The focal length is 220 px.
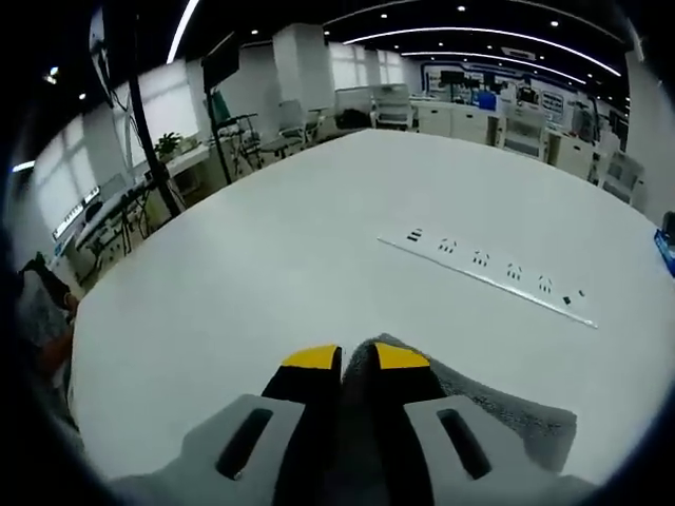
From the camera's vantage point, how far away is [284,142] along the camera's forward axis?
2.546 metres

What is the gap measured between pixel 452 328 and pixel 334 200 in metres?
0.267

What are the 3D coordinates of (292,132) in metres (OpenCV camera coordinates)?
(-0.761, -1.556, 2.670)

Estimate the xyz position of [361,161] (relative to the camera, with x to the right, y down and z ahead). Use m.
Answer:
(0.029, -0.204, 0.505)

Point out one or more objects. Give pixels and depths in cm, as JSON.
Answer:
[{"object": "recessed socket strip", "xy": [490, 279], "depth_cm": 19.8}]

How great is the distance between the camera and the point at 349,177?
1.421ft

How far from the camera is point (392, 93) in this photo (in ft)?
6.779

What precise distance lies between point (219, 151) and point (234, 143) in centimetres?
36.4

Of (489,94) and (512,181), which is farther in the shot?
(489,94)

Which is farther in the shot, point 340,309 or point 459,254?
point 459,254

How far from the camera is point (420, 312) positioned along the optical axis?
185 millimetres

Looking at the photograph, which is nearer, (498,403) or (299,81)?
(498,403)

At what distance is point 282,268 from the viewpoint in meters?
0.251

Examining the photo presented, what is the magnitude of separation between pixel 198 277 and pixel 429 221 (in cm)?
32.3

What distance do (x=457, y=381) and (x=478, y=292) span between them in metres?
0.093

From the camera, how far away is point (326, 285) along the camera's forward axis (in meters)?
0.224

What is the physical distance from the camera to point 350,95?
2.201 m

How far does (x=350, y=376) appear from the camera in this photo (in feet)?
0.458
